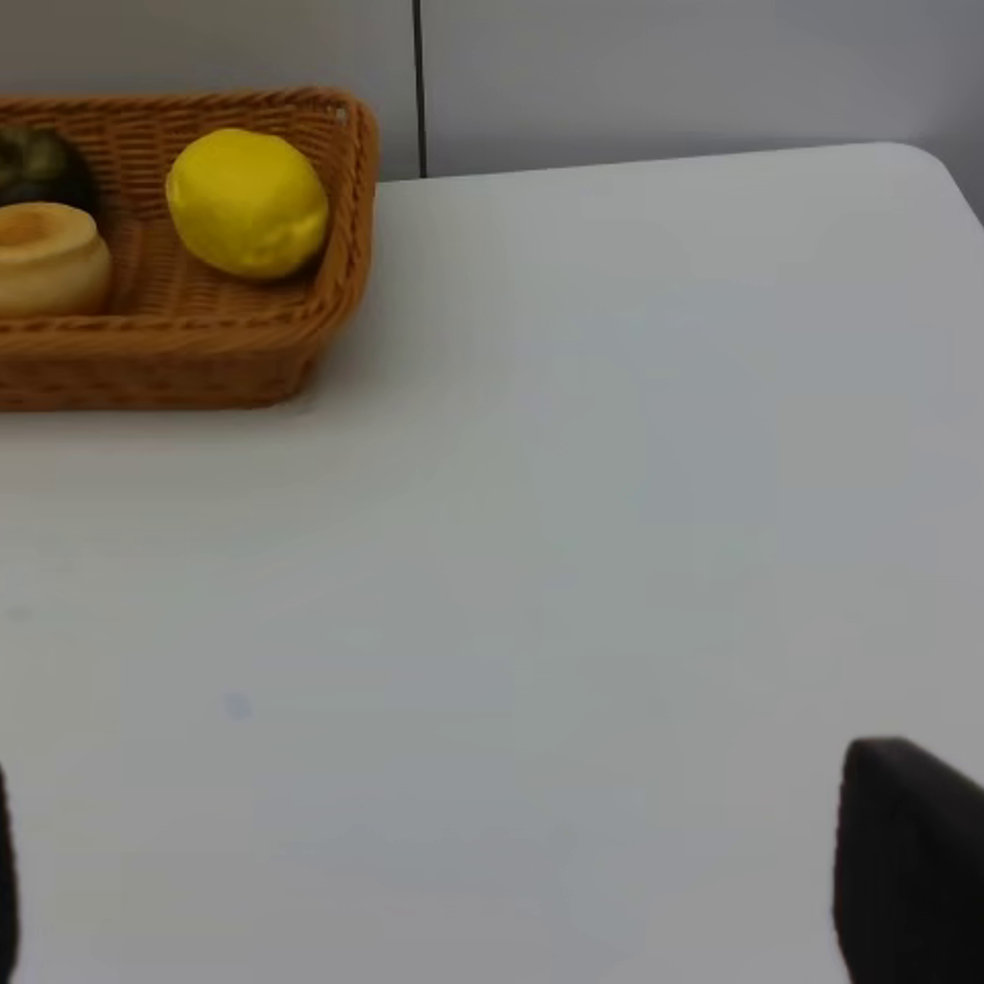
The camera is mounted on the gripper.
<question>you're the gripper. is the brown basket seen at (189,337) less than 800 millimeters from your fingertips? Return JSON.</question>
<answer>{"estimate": true}</answer>
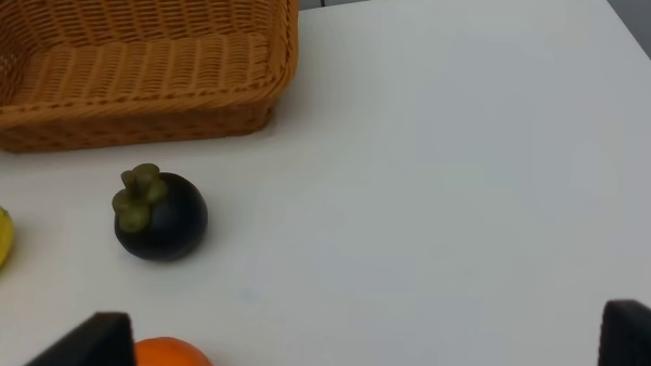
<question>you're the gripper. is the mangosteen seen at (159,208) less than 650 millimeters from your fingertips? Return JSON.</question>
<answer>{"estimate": true}</answer>
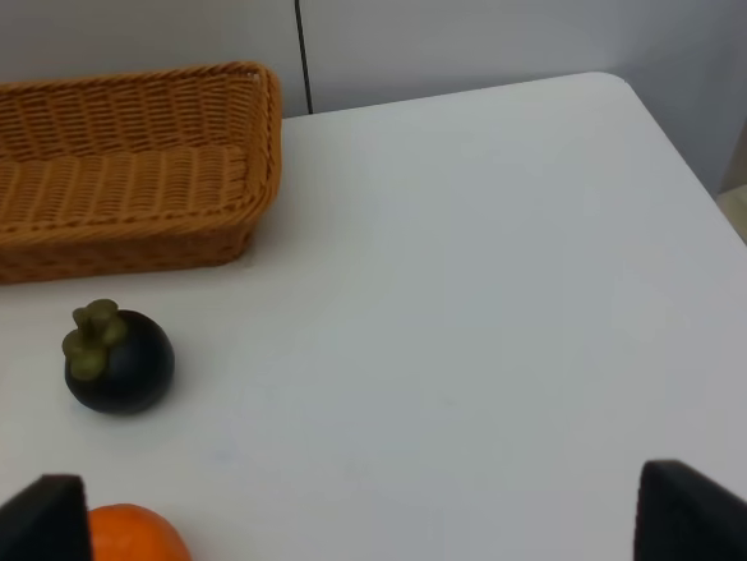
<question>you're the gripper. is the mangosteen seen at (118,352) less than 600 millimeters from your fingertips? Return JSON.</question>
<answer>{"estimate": true}</answer>
